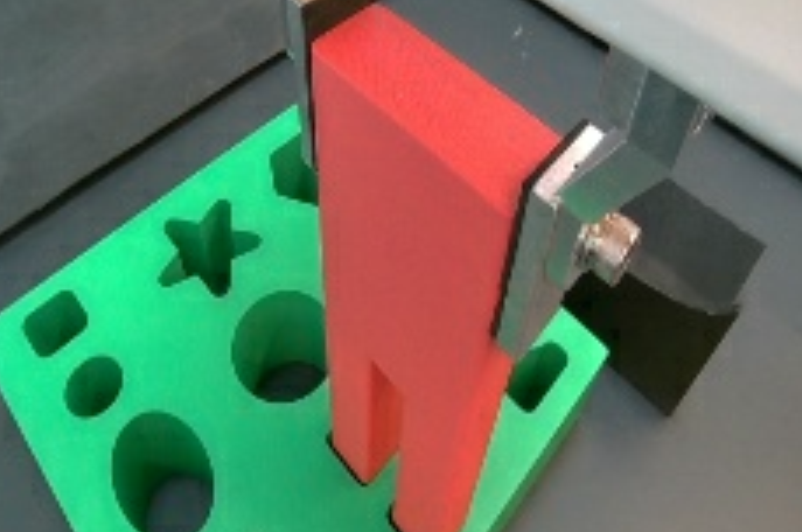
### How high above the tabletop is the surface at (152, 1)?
5.5 cm

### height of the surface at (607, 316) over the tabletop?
2.4 cm

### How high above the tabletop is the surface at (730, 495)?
0.0 cm

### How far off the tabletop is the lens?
27.4 cm

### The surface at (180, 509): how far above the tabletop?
0.0 cm

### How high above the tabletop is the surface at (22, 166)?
2.5 cm

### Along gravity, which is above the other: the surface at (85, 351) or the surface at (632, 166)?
the surface at (632, 166)

